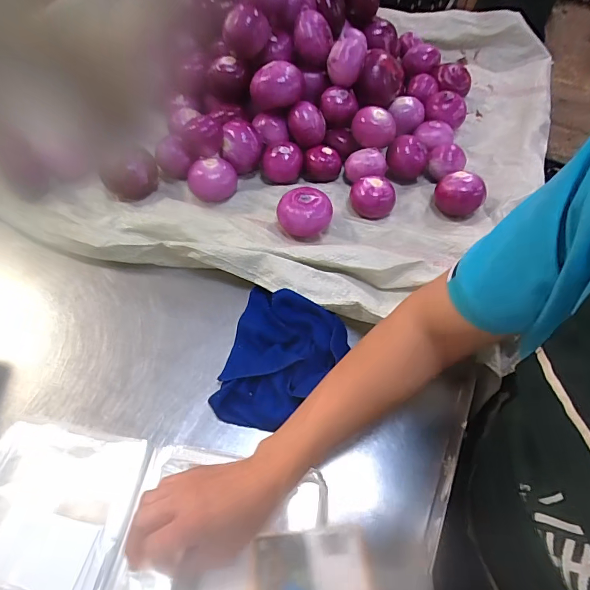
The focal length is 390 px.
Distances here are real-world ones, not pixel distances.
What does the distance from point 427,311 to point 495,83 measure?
79.1cm

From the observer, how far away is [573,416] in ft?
0.81

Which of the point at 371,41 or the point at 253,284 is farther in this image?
the point at 371,41

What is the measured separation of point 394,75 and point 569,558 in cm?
72.3

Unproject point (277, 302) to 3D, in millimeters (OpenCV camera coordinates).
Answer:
(-24, 9, 518)

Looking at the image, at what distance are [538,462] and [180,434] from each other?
0.36 meters

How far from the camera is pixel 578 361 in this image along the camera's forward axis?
0.799ft

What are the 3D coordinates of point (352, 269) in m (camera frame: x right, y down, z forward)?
(0.080, -0.037, 0.558)

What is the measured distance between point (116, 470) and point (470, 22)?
114.2 cm

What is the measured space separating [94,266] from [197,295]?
165 mm

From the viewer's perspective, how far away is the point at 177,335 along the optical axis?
545 mm

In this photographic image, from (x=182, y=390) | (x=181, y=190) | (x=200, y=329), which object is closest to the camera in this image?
(x=182, y=390)

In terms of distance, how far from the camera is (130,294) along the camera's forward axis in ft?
1.88

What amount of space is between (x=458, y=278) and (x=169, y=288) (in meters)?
0.41

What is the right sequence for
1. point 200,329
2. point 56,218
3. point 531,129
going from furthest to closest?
point 531,129
point 56,218
point 200,329

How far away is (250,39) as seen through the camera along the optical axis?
673 millimetres

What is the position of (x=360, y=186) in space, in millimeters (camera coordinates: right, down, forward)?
(106, -178, 642)

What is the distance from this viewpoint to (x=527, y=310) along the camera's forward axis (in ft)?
0.93

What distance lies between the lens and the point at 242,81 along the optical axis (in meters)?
0.70

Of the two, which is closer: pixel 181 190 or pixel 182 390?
pixel 182 390

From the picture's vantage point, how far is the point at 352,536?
0.34 m

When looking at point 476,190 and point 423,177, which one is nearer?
point 476,190

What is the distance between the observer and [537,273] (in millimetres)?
259
